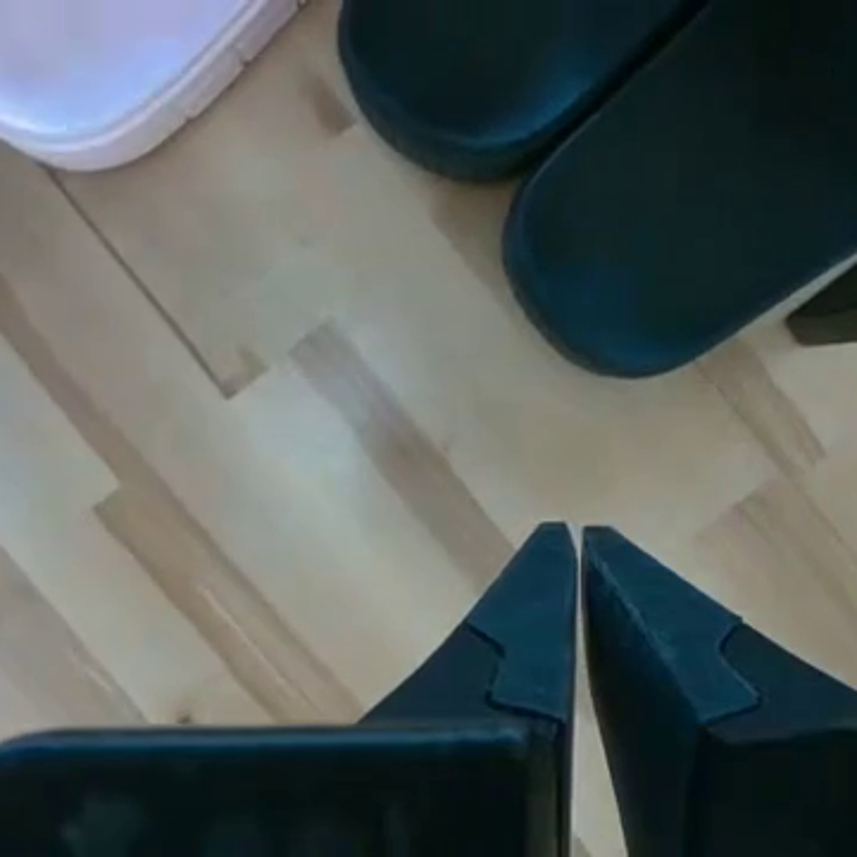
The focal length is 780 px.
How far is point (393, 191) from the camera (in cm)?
24.5
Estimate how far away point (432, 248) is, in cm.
24.7
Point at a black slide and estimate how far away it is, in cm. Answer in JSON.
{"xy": [812, 110], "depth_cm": 22.7}
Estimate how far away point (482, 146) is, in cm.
22.3
